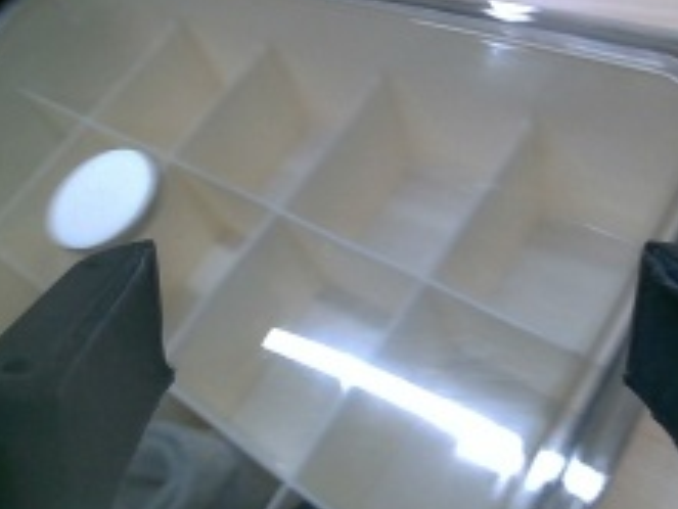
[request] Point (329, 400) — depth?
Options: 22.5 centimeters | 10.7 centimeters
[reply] 22.5 centimeters
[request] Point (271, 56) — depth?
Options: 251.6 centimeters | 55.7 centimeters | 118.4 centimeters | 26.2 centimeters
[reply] 26.2 centimeters
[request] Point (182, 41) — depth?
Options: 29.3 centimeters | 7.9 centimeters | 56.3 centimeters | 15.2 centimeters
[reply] 29.3 centimeters
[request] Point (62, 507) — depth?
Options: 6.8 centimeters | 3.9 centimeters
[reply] 6.8 centimeters
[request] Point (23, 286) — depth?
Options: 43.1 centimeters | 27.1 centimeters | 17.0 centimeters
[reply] 27.1 centimeters
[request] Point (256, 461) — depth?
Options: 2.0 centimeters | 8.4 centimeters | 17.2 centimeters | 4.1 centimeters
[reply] 17.2 centimeters
